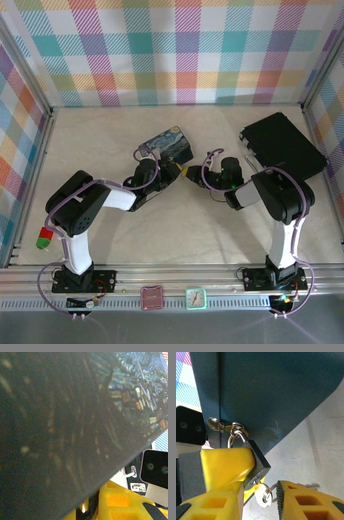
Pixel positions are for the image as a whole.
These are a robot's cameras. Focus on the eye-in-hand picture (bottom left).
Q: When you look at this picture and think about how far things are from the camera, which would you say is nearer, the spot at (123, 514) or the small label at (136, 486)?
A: spot at (123, 514)
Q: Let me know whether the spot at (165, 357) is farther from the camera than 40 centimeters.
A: Yes.
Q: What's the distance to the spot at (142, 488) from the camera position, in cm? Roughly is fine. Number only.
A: 39
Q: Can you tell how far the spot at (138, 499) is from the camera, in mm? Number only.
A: 65
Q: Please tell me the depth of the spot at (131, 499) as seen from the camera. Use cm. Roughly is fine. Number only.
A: 7
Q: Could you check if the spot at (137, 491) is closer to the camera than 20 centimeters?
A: No.
